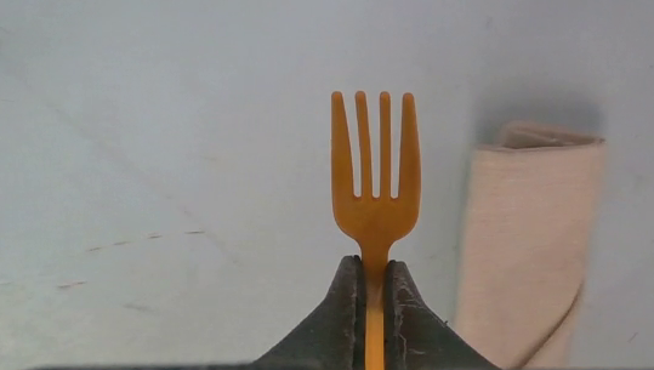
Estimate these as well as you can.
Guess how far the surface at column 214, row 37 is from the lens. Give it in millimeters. 250 millimeters.
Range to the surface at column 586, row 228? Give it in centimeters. About 30 centimeters.
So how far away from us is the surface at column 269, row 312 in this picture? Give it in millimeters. Somewhere near 282 millimeters.
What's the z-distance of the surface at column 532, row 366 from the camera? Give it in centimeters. 31 centimeters, roughly.
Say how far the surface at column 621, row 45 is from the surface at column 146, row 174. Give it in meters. Roughly 0.28 meters in a straight line.
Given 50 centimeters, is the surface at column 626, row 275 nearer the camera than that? Yep.
